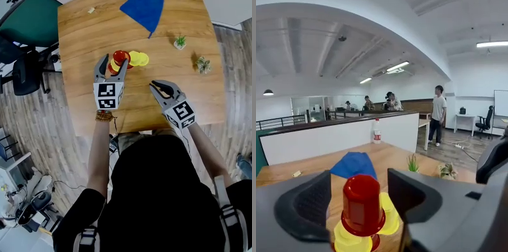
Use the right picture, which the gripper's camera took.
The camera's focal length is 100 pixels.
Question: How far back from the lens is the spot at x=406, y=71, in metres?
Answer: About 4.346 metres from the camera.

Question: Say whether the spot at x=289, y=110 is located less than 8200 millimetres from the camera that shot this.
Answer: Yes.

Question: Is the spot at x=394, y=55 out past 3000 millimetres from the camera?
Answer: Yes.

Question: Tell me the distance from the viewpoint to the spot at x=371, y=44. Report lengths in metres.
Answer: Approximately 2.734 metres.

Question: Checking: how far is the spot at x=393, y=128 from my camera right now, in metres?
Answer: It's roughly 1.099 metres from the lens.

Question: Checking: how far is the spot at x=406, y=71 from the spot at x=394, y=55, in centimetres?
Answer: Close to 101.5 centimetres.

